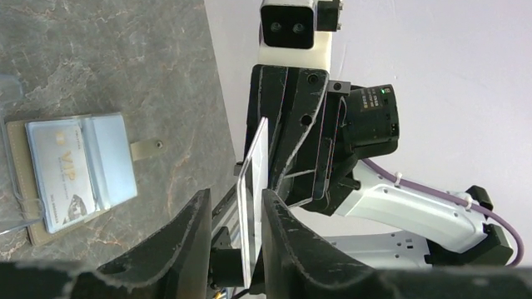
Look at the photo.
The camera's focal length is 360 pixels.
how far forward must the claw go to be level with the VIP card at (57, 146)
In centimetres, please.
about 12.7 centimetres

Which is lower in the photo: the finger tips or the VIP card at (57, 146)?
the finger tips

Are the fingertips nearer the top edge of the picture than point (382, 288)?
yes

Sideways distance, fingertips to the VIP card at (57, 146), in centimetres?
left by 16.1 centimetres

